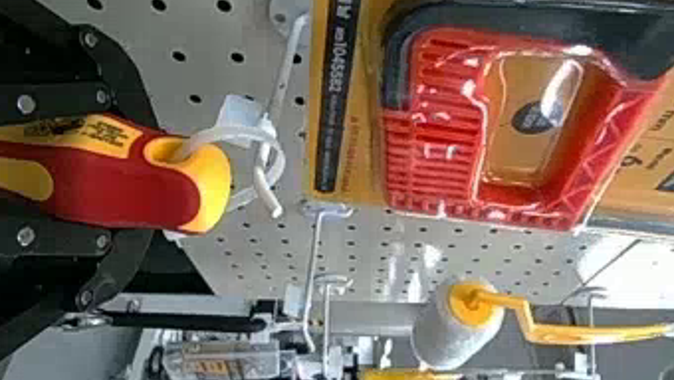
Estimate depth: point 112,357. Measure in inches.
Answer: Approximately 62.4 inches.
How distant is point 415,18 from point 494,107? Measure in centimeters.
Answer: It comes to 4.2 centimeters.
